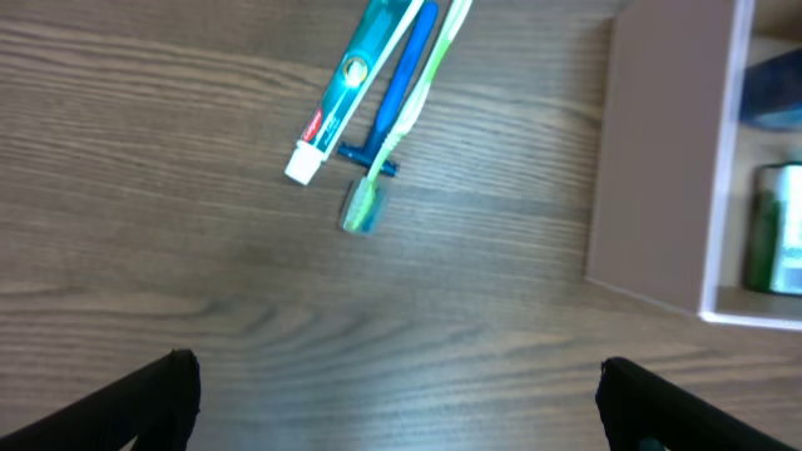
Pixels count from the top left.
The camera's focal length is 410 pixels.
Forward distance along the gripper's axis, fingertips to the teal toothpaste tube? 8.5 inches
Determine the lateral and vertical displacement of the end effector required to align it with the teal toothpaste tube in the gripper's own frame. 0.3 inches left and 3.1 inches up
